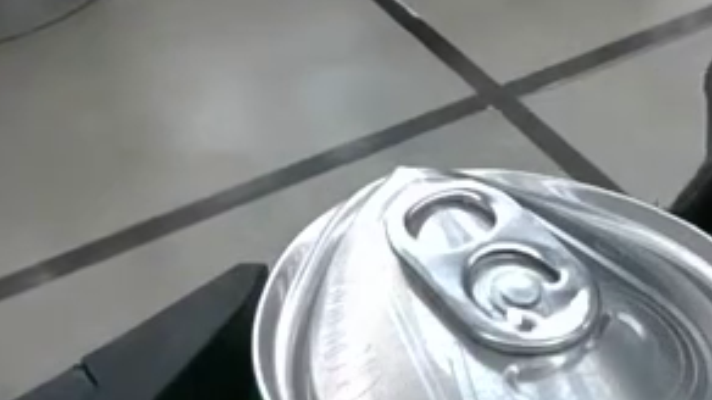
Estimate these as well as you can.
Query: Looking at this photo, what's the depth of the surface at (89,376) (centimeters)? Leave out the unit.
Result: 7.5
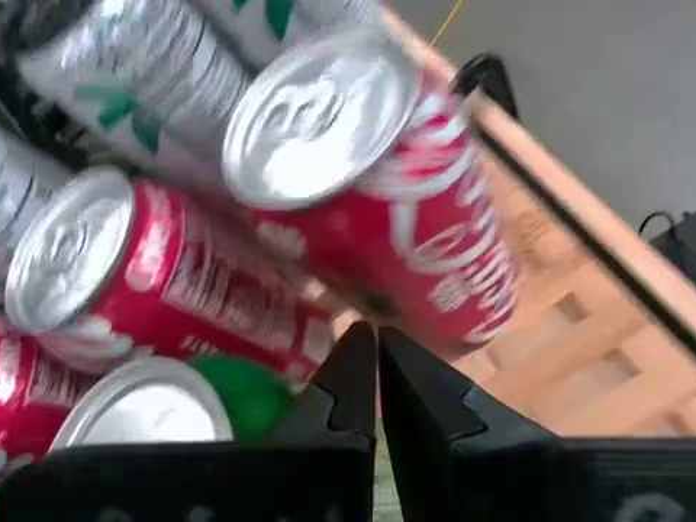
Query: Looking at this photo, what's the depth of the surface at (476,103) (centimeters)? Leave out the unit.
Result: 45.0
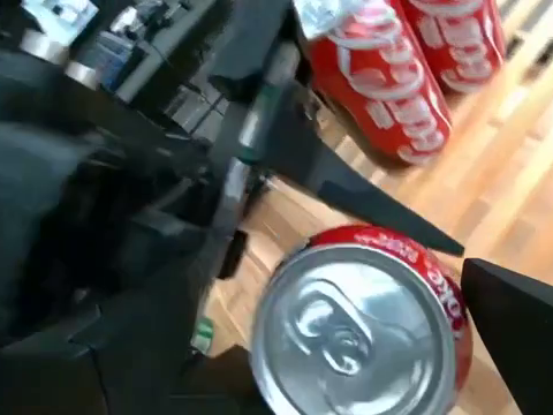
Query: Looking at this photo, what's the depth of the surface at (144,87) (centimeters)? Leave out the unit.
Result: 86.8
